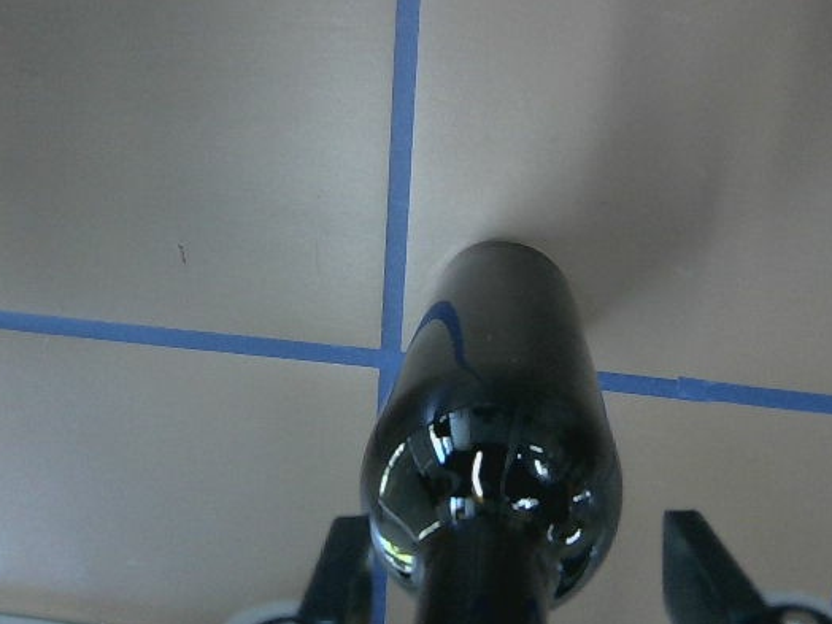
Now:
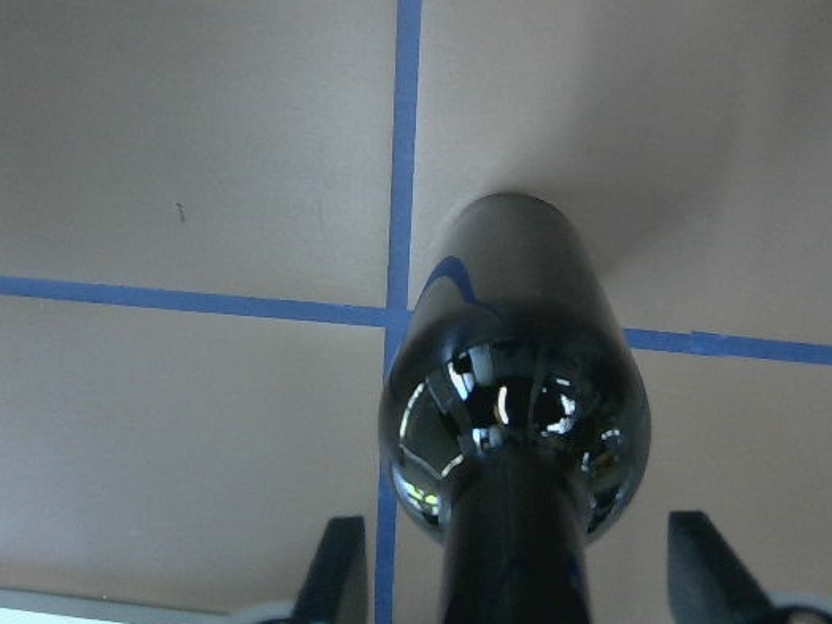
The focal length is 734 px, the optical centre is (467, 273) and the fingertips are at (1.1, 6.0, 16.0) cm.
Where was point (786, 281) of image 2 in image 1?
[772, 330]
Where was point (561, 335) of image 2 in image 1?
[536, 403]
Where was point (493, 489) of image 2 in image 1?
[464, 558]
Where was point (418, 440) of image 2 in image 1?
[396, 500]
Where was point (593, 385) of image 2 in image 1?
[565, 451]
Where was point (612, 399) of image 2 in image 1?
[583, 463]
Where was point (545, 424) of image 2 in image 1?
[515, 499]
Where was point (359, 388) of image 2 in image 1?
[352, 427]
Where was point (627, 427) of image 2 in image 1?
[599, 489]
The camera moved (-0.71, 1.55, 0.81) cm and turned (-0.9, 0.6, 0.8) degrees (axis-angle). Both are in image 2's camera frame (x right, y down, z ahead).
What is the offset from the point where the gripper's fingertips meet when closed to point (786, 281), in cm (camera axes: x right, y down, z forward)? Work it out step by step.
In image 1: (772, 330)
Lens distortion: small
Without the rotation = (772, 330) rotated by (0.9, -0.6, -0.8) degrees = (763, 314)
Disparity in y = 314 - 281 = 33 px
Pixels from centre = 314 - 273 = 41 px
Depth = (focal length * move down - pixels from centre * move ahead) / disparity = (734 * 1.55 - 41 * 0.81) / 33 = (1137.7 - 33.21) / 33 = 1104.49 / 33 = 33.5 cm
Right of the camera = (x - centre x) * depth / focal length = (786 - 467) * 33.5 / 734 = 14.6 cm
Down from the camera = (y - centre y) * depth / focal length = (281 - 273) * 33.5 / 734 = 0.4 cm
Offset = (right, down, depth) - fingertips = (14.6, 0.4, 33.5) - (1.1, 6.0, 16.0) = (13.5, -5.6, 17.5) cm
Between the fingers? no
